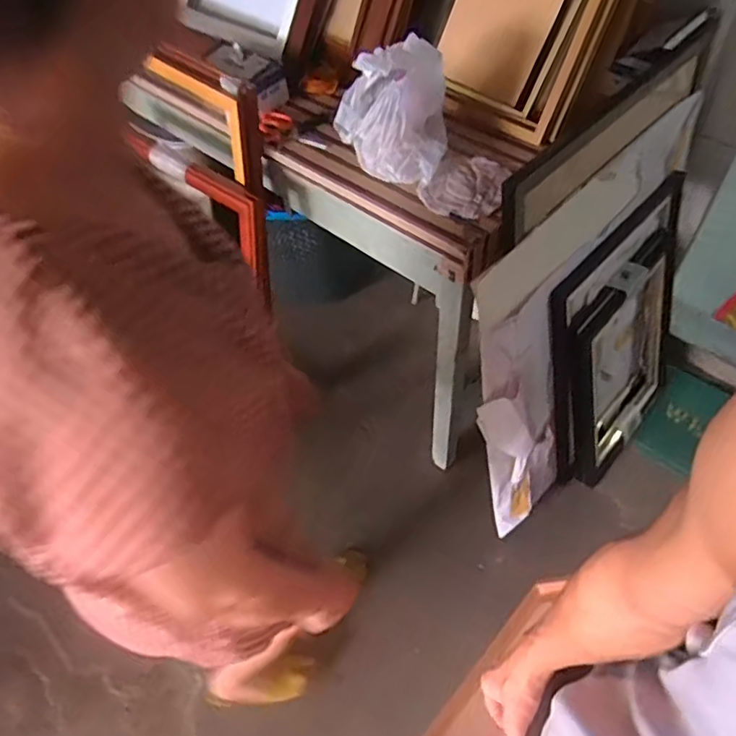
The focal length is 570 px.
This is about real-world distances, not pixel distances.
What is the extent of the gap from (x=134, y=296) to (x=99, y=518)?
0.436 ft

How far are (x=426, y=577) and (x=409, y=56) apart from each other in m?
1.115

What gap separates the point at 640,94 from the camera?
1.116 meters

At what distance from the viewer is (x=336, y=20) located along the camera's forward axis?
1372 millimetres

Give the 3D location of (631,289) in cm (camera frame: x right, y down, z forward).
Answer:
(58.5, -17.4, 126.8)

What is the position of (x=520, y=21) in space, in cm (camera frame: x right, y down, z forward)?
(35.0, -79.7, 131.3)

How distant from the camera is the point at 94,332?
10.99 inches

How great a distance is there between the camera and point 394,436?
161.9 centimetres

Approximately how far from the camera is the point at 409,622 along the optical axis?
4.408 feet

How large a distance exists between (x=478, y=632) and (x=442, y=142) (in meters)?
1.078

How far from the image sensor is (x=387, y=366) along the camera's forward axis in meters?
1.907

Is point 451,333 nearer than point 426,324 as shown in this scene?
Yes

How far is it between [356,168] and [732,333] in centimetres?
129.9

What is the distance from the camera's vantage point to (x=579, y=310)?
46.38 inches

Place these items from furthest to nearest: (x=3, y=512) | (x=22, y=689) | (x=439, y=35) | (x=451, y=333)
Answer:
(x=439, y=35) → (x=22, y=689) → (x=451, y=333) → (x=3, y=512)

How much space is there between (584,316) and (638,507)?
0.535 metres

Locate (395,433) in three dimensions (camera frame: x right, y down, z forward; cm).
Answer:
(7.9, 18.6, 162.3)

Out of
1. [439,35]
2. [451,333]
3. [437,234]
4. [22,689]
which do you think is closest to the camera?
[437,234]

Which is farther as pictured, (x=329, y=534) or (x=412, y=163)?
(x=329, y=534)

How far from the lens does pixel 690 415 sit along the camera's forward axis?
5.190ft

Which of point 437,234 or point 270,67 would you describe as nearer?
point 437,234

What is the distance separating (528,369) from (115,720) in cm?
118.2

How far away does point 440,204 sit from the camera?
100.6 centimetres
